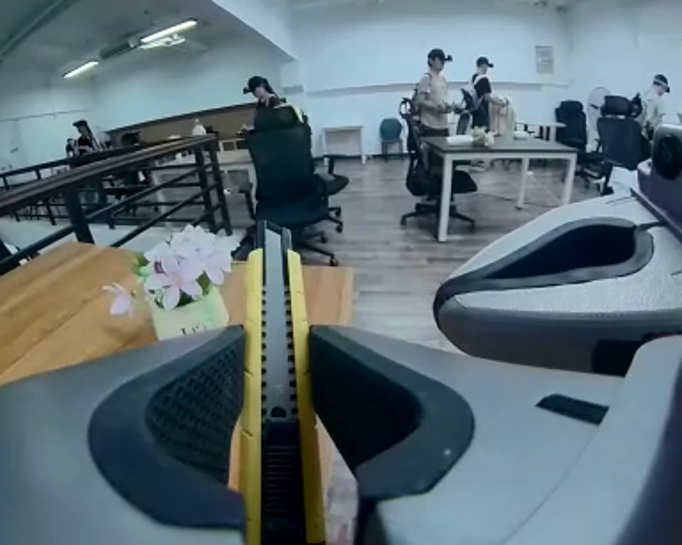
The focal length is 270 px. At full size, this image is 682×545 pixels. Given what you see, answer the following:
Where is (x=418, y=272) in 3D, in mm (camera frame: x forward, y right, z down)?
(1964, 544, 9)

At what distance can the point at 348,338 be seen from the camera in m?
0.112

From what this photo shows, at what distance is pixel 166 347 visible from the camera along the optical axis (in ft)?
0.272

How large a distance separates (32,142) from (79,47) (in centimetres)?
214.7

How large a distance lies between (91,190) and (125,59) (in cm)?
404.9

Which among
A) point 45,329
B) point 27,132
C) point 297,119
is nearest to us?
point 45,329

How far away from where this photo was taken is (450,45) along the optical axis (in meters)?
3.684

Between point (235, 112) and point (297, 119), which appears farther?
point (235, 112)

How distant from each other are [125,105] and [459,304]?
696.2 cm

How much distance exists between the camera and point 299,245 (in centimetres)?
210.9

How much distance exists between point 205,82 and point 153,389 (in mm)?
5842

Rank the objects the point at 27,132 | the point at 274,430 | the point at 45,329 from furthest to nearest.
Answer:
the point at 27,132 > the point at 45,329 > the point at 274,430

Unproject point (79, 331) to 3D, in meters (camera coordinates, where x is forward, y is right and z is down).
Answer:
(0.372, -0.478, 0.146)

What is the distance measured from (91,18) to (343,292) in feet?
17.443

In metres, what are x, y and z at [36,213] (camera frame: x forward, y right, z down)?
(2.395, -4.532, -0.590)

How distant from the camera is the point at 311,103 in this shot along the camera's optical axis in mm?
4282

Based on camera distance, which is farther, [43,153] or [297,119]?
[43,153]

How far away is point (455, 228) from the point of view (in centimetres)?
246.5

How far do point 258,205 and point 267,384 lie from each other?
1917 mm

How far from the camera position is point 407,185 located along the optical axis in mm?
2373

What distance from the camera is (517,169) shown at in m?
4.051

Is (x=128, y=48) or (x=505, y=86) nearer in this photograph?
(x=128, y=48)

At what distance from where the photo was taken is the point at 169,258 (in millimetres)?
305
